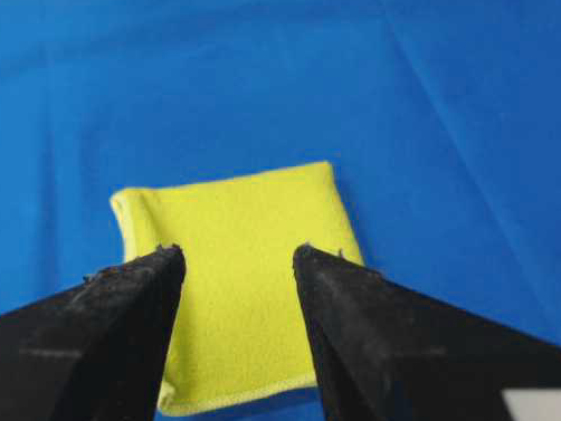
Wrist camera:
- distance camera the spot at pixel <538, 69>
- 21.7 inches
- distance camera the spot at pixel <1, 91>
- 21.6 inches
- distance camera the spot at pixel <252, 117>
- 20.6 inches
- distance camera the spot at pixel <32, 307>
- 4.2 inches
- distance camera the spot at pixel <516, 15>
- 23.5 inches
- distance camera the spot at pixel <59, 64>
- 22.4 inches
